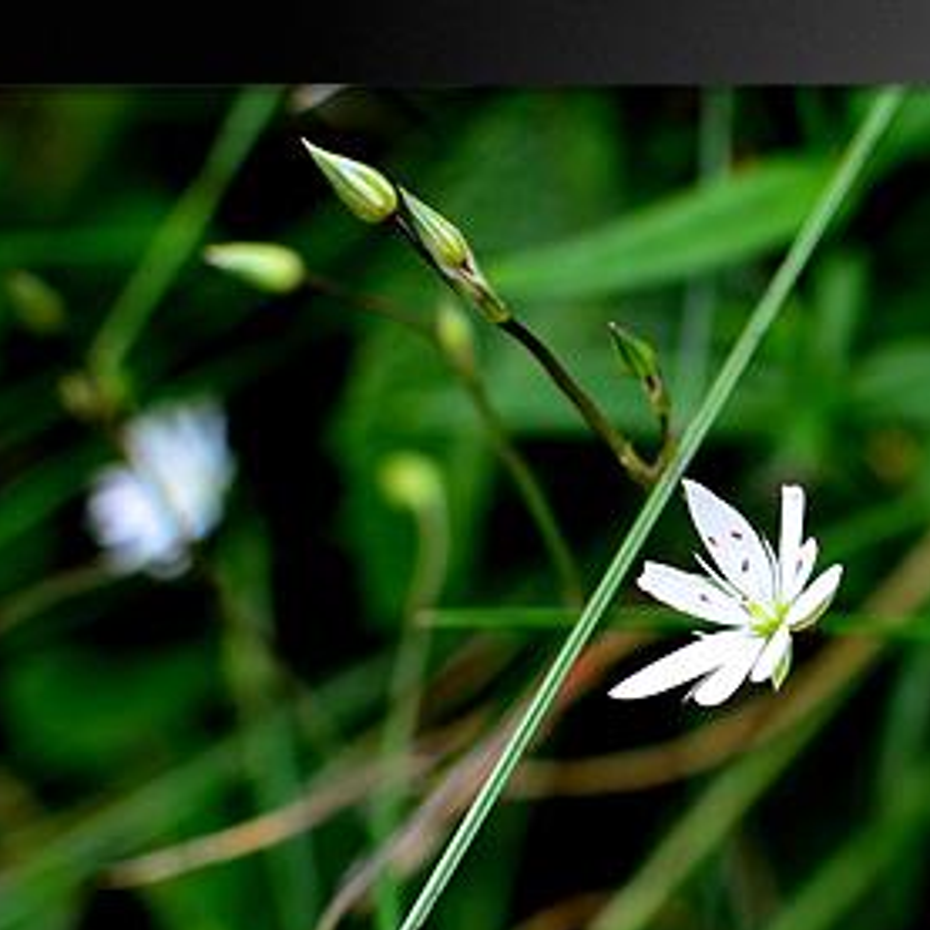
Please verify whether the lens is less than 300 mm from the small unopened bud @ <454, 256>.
Yes.
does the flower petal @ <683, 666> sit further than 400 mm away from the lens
No.
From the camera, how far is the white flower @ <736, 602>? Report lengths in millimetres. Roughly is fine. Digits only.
181
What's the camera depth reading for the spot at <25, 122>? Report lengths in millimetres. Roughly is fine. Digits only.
286
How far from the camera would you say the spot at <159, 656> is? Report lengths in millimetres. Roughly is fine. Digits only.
279
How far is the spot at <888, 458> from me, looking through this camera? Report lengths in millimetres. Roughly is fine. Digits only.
253
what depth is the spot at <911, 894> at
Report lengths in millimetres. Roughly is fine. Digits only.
260
